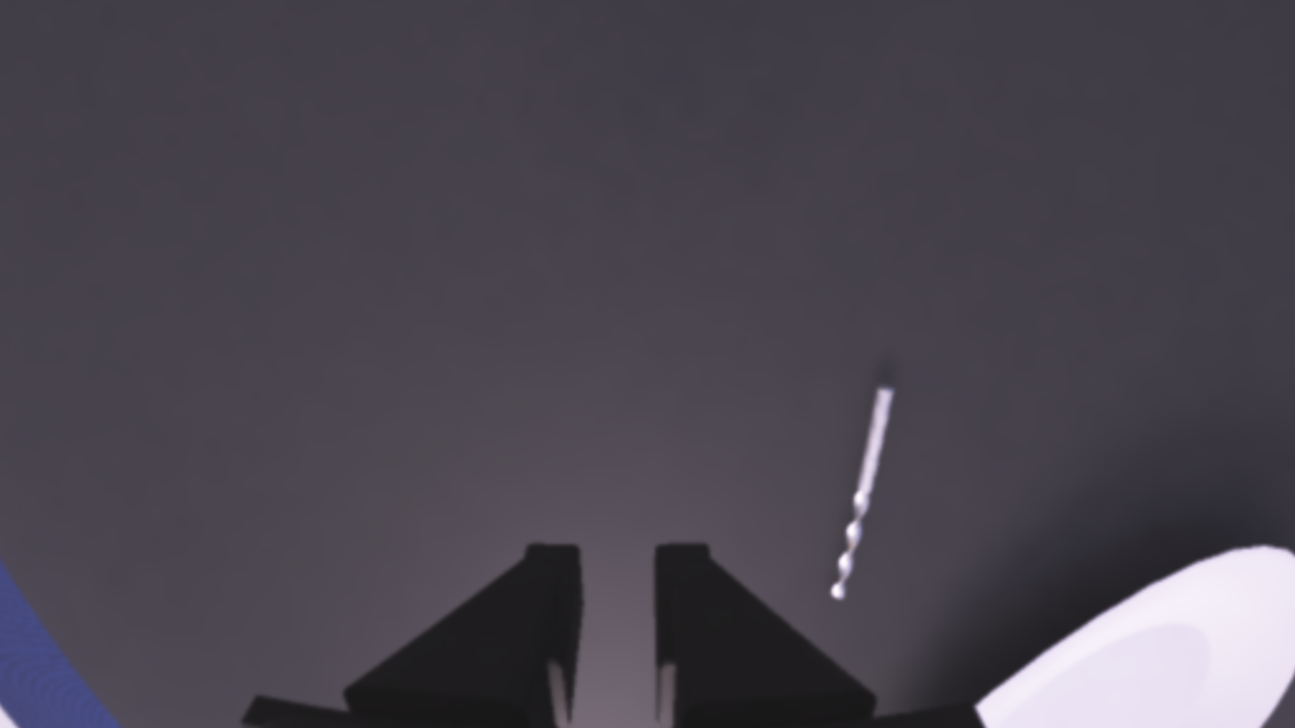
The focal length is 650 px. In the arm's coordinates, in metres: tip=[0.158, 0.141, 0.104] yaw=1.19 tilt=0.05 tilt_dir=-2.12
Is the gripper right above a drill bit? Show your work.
Drill bit: pixel (865, 482)
Spot straight below the gripper: (633, 452)
Offset right in the picture ≈ 0.057 m
Offset up in the picture ≈ -0.006 m
Picture right, in the arm's axes = (cos(yaw), sin(yaw)) = (cos(1.19), sin(1.19)) = (0.372, 0.928)
Picture up, in the arm's axes = (-sin(yaw), cos(yaw)) = (-0.928, 0.372)
Move = offset right * picture right + offset up * picture up = 0.057 * (0.372, 0.928) + (-0.006) * (-0.928, 0.372) = (0.027, 0.051) m
New position = tip + move = (0.158, 0.141) + (0.027, 0.051) = (0.185, 0.192) m
Distance to move = sqrt(0.027^2 + 0.051^2) = 0.058 m
Lined up (within 0.02 m)? 0.058 >= 0.02, so no
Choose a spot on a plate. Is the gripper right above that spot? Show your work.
Plate: pixel (1142, 706)
Spot straight below the gripper: (633, 452)
Offset right in the picture ≈ 0.208 m
Offset up in the picture ≈ -0.122 m
Picture right, in the arm's axes = (cos(yaw), sin(yaw)) = (cos(1.19), sin(1.19)) = (0.372, 0.928)
Picture up, in the arm's axes = (-sin(yaw), cos(yaw)) = (-0.928, 0.372)
Move = offset right * picture right + offset up * picture up = 0.208 * (0.372, 0.928) + (-0.122) * (-0.928, 0.372) = (0.191, 0.148) m
New position = tip + move = (0.158, 0.141) + (0.191, 0.148) = (0.349, 0.289) m
Distance to move = sqrt(0.191^2 + 0.148^2) = 0.242 m
Lined up (within 0.02 m)? 0.242 >= 0.02, so no
